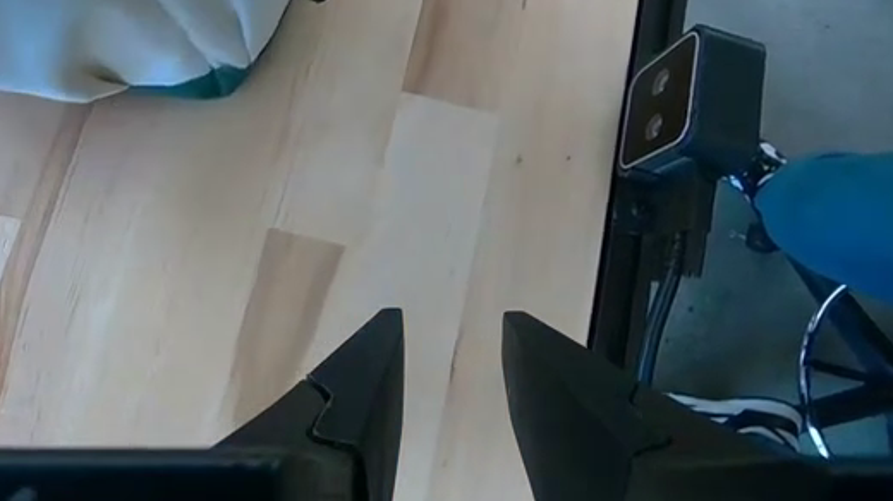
Can you see if the bag located at (72, 14) is left of the fingertips?
A. Yes B. No
A
Along the tool's pointing axis, how far past the tip is the bag located at (72, 14)?
A. 106 millimeters B. 194 millimeters
A
How should the TCP move vertically in its camera image, up or down, to point straight at the bag located at (72, 14)?
A. up B. down
A
